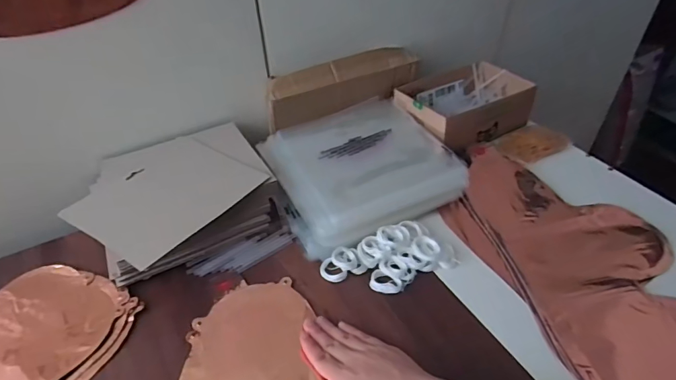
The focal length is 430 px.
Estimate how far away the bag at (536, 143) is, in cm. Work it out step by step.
Edges: (492, 145), (570, 143)
Real span ≈ 12.0 cm
Apparent span = √((570 - 492)² + (145 - 143)²) = 78 px
Depth = focal length × real span / apparent span = 430 × 12.0 / 78 = 66.2 cm
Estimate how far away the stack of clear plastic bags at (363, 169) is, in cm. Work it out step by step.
Edges: (298, 236), (464, 163)
Real span ≈ 26.0 cm
Apparent span = √((464 - 298)² + (236 - 163)²) = 181 px
Depth = focal length × real span / apparent span = 430 × 26.0 / 181 = 61.8 cm
